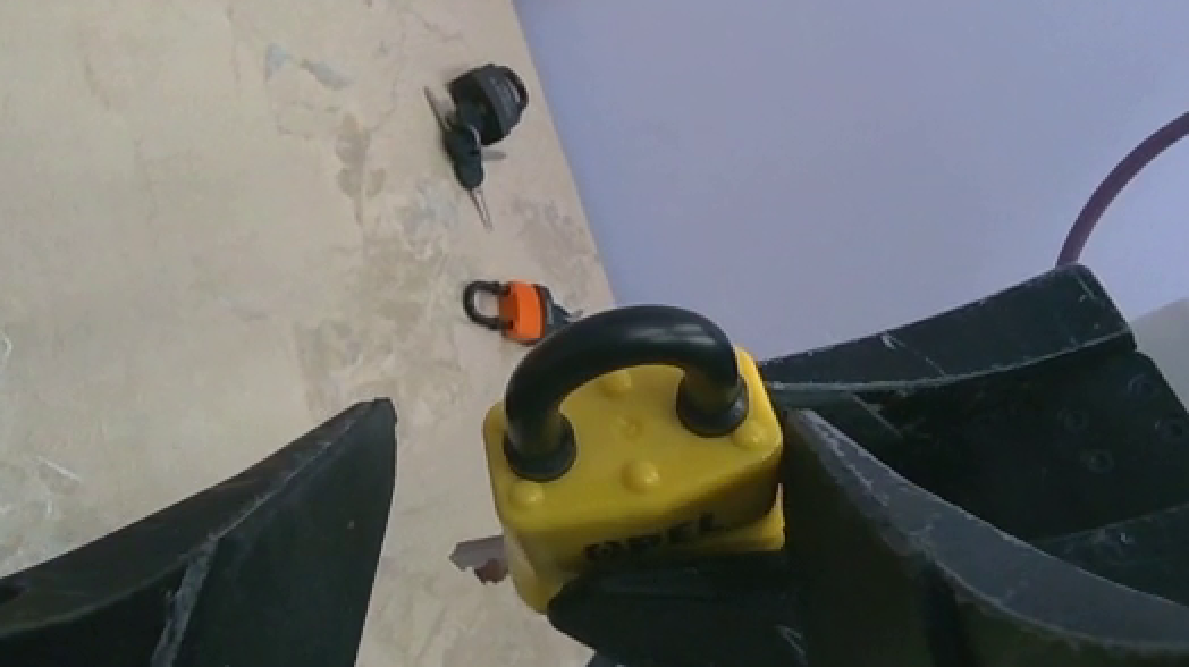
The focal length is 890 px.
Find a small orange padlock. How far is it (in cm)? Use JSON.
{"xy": [509, 311], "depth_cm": 65.0}
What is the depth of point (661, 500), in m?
0.129
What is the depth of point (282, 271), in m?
0.482
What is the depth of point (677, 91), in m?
0.821
